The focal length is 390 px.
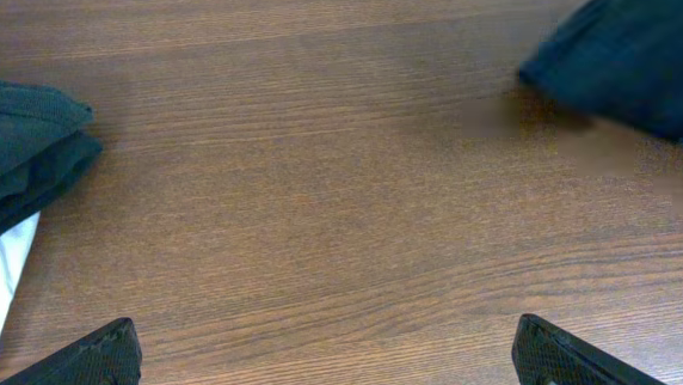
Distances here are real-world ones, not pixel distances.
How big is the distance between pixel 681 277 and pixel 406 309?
0.726 ft

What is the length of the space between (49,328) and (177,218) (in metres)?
0.12

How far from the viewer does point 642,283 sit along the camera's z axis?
0.31 meters

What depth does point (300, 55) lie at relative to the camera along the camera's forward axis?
1.177 ft

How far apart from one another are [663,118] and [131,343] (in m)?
0.40

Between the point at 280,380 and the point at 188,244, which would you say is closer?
the point at 280,380

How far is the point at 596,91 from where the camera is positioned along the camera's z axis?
0.31 metres

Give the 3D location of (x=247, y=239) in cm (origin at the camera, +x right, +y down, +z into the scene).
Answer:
(-7.3, 3.7, 30.0)

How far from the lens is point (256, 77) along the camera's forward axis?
0.35 m

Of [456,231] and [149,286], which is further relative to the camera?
[456,231]

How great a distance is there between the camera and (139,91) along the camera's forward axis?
13.32 inches

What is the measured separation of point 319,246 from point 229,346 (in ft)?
0.32

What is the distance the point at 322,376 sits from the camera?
0.27 meters

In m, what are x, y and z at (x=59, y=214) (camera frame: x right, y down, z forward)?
(-0.224, 0.017, 0.298)

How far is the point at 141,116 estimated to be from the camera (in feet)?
1.08

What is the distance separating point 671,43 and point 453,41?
16.2 centimetres

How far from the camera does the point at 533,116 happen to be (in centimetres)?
35.1

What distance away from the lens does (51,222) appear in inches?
11.63

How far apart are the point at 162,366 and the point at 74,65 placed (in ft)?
0.90

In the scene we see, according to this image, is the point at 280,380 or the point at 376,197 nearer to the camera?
the point at 280,380

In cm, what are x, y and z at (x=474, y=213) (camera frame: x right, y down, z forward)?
(10.8, 1.7, 31.8)
